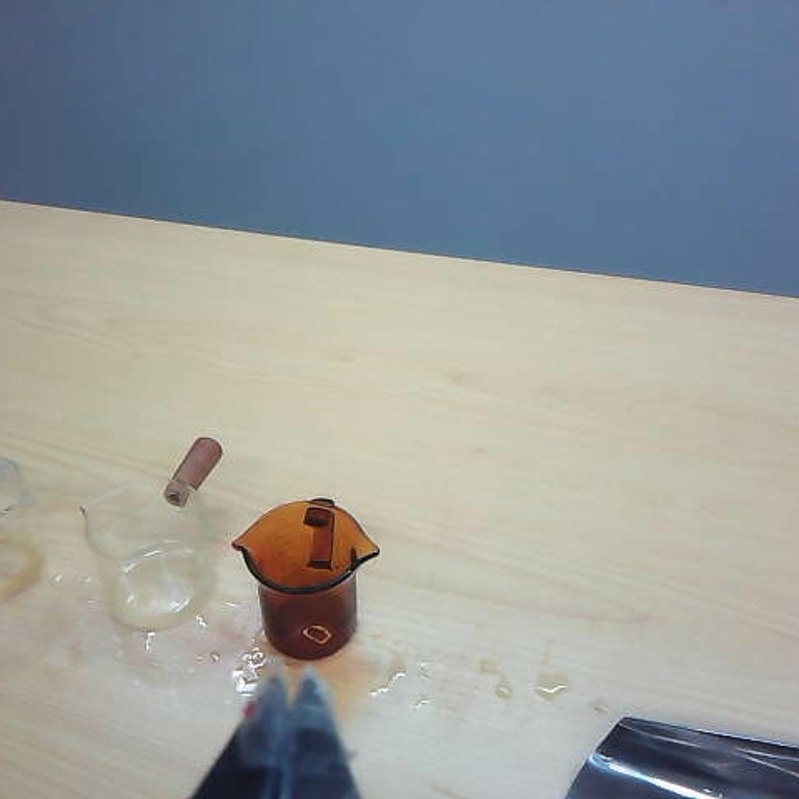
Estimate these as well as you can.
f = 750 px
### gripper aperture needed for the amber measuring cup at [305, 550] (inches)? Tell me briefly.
For the amber measuring cup at [305, 550], the width is 2.4 in.

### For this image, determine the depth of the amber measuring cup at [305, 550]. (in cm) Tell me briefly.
The distance between the lens and the amber measuring cup at [305, 550] is 39.6 cm.

